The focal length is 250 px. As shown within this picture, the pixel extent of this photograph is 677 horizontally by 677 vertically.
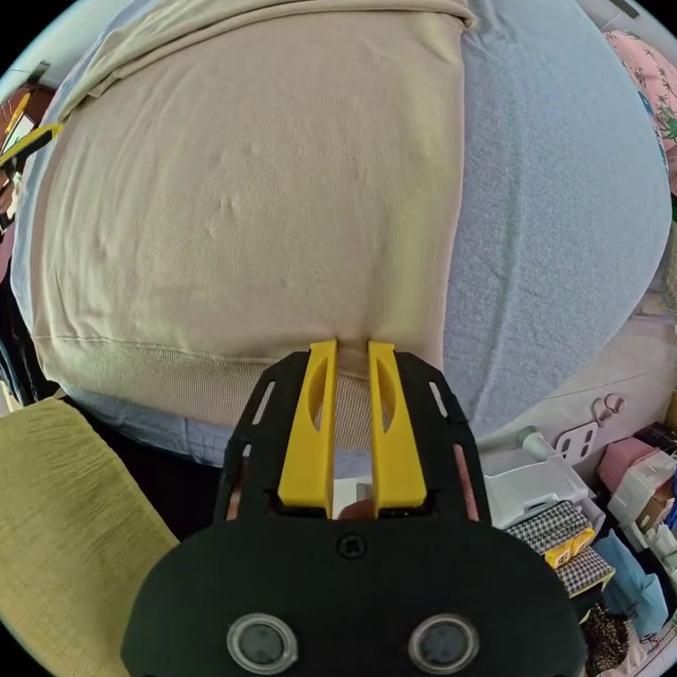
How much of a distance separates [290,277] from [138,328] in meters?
0.15

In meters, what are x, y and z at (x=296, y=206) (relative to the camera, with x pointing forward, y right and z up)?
(0.158, -0.029, 0.090)

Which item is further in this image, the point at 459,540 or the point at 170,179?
the point at 170,179

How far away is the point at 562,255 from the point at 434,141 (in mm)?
137

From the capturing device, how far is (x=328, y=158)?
5.87 inches

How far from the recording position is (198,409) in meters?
0.20

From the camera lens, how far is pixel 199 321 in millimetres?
179

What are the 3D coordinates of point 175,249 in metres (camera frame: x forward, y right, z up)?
(0.171, -0.132, 0.073)

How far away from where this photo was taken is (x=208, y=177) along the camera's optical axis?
0.16 m

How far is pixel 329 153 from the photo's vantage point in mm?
148

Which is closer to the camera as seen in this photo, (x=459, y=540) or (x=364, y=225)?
(x=459, y=540)

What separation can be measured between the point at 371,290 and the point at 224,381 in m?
0.13

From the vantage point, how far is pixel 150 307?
18.2 cm

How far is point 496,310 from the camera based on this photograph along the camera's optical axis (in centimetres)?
16.3

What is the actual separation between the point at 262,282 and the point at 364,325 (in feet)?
0.25

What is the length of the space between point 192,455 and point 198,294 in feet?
0.54

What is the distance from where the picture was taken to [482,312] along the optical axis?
16.5 centimetres

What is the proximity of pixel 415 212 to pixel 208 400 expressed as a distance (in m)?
0.21

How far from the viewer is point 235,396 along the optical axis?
188 millimetres

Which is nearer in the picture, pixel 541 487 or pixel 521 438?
pixel 541 487

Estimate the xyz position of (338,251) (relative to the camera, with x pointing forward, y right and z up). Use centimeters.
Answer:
(16.1, 0.0, 5.8)

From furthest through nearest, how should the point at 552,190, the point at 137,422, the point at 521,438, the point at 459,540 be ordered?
the point at 521,438
the point at 137,422
the point at 552,190
the point at 459,540

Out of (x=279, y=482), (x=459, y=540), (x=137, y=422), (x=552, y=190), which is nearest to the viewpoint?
(x=459, y=540)
